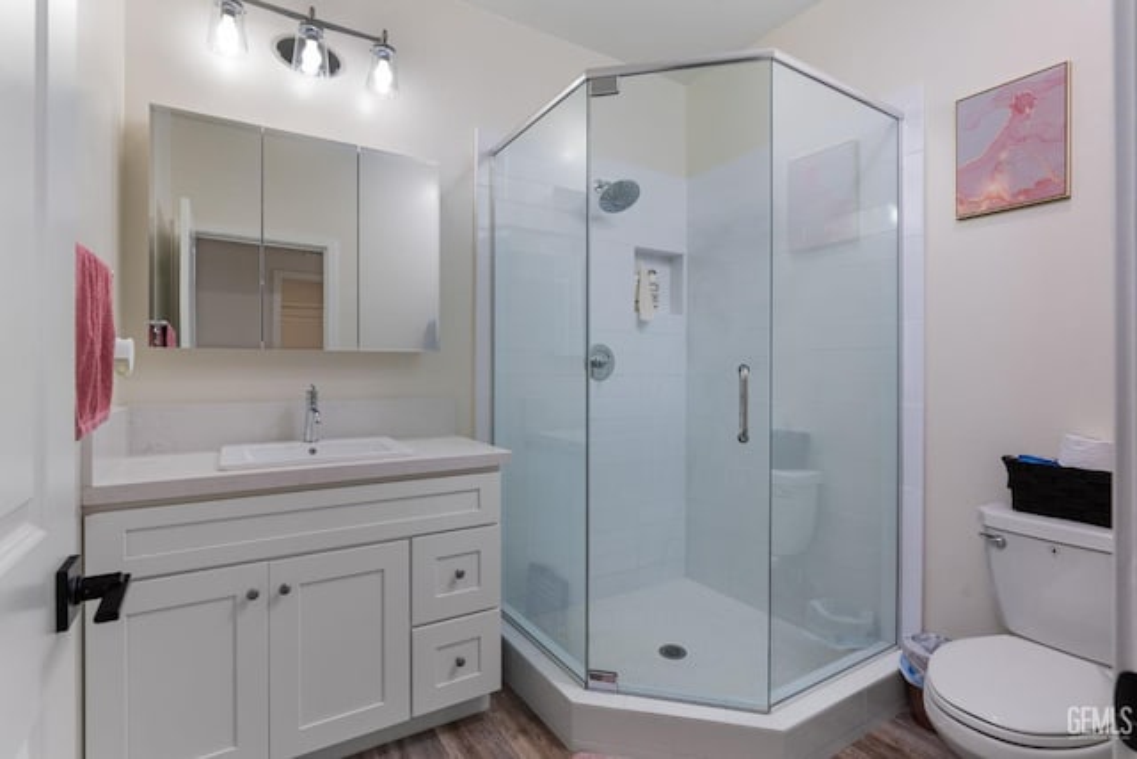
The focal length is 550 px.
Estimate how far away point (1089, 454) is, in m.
1.507
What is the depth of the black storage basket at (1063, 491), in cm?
153.3
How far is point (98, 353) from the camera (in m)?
0.990
